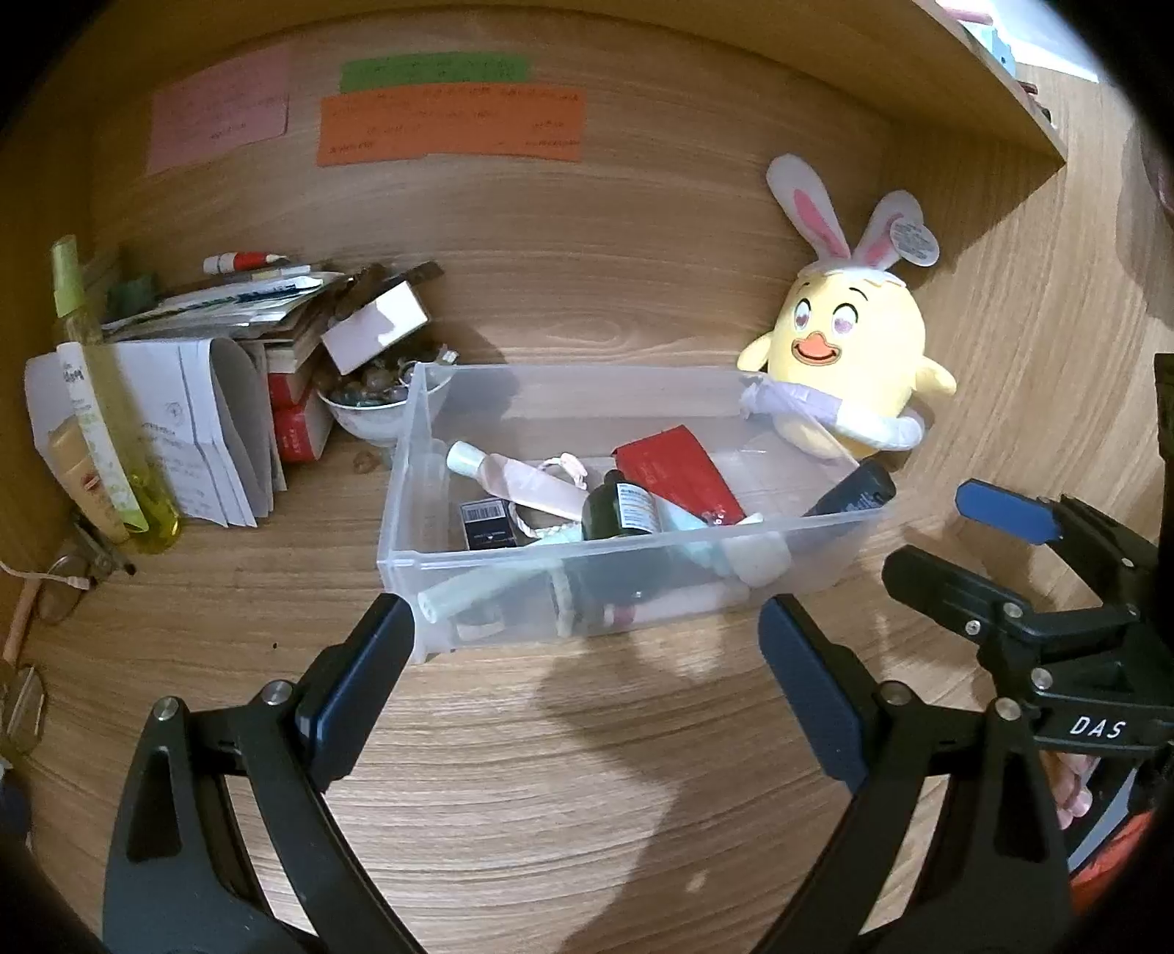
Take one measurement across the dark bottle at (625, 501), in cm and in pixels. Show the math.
Actual size ≈ 3.5 cm
Endpoints: (584, 506), (652, 499)
Size in the image = √((652 - 584)² + (506 - 499)²) = 68 px
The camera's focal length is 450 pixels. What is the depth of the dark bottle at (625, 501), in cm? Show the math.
Depth = focal length · actual size / size in the image = 450 · 3.5 / 68 = 23.2 cm
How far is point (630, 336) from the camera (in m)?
0.403
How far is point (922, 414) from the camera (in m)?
0.340
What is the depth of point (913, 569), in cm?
11.1
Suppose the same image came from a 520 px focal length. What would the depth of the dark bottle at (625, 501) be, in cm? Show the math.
Depth = focal length · actual size / size in the image = 520 · 3.5 / 68 = 26.8 cm
